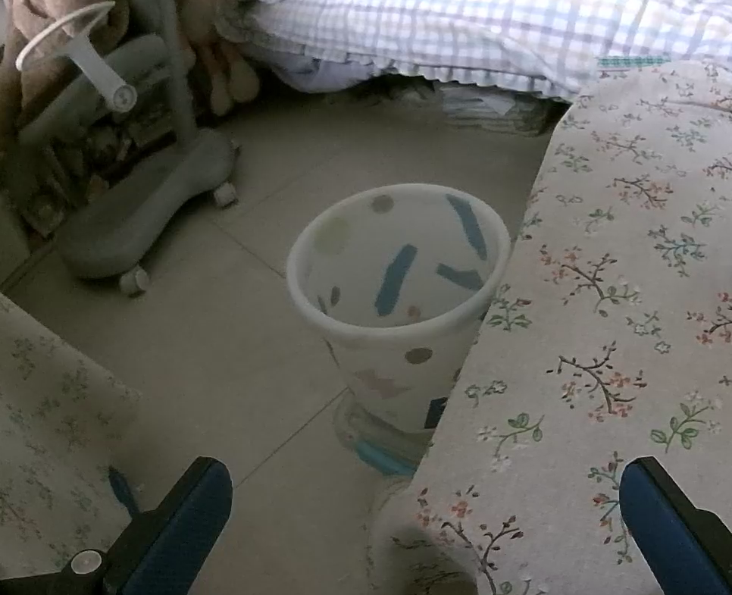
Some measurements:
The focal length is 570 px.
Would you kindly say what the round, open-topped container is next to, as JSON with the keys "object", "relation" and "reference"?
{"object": "white patterned bin", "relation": "next to", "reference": "surface covered with floral cloth"}

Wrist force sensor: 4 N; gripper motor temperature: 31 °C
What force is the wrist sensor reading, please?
4 N

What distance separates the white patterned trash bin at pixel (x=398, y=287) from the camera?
Roughly 20.6 inches

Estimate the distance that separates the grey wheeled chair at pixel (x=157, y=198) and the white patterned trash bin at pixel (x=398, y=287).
Roughly 31.0 inches

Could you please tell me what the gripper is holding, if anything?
It is holding nothing.

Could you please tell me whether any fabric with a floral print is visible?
Yes, there is pale fabric with a floral print.

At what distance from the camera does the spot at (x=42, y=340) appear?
Roughly 18.4 inches

